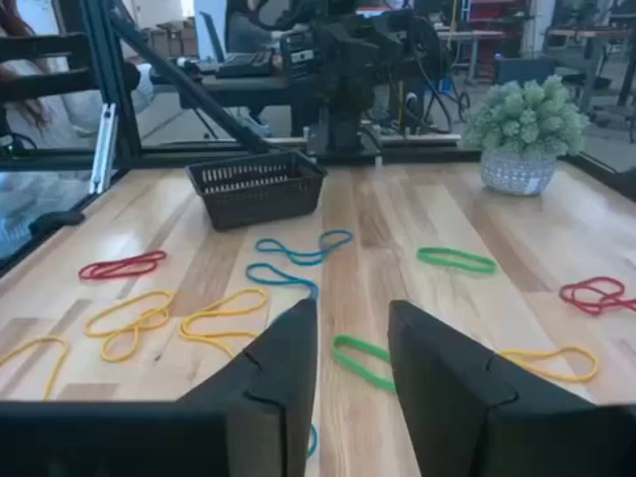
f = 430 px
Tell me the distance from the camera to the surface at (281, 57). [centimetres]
approximately 53.0 cm
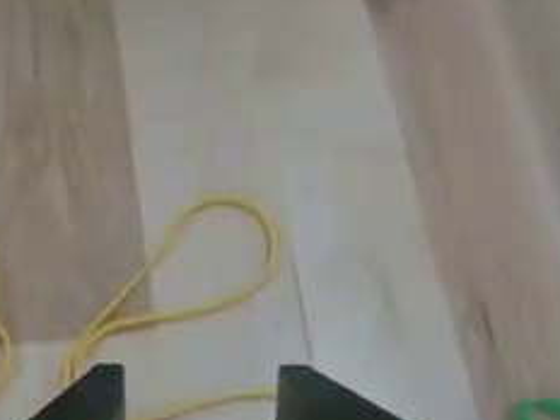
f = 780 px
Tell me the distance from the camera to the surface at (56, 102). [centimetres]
approximately 24.1 cm
